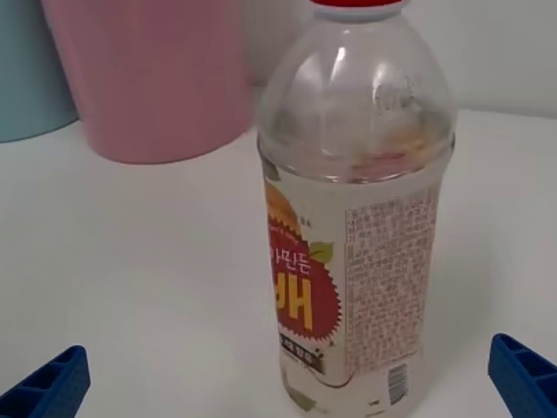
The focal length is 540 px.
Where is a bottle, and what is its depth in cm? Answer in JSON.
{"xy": [356, 139], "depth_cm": 15.9}
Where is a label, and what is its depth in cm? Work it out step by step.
Location: (350, 286)
Edges: (275, 294), (426, 288)
Size in pixels = √((426 - 275)² + (294 - 288)²) = 151 px
True size ≈ 5.7 cm
Distance = focal length × true size / size in pixels = 540 × 5.7 / 151 = 20.4 cm
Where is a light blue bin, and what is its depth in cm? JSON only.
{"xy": [10, 69], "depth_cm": 46.2}
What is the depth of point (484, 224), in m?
0.358
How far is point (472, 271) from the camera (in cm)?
32.3
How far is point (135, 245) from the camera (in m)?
0.362
